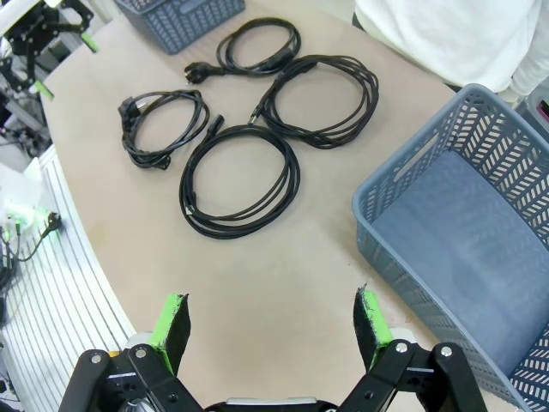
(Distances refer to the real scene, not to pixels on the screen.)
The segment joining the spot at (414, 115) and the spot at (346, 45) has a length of 181 millimetres.
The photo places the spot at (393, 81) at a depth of 436 millimetres.
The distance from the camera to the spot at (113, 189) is 463 millimetres.
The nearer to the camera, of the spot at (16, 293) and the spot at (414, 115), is the spot at (414, 115).
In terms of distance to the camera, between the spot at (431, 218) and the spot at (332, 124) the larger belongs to the spot at (332, 124).
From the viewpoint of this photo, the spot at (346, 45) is 477 millimetres away.
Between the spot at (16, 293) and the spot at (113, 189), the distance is 522 millimetres.
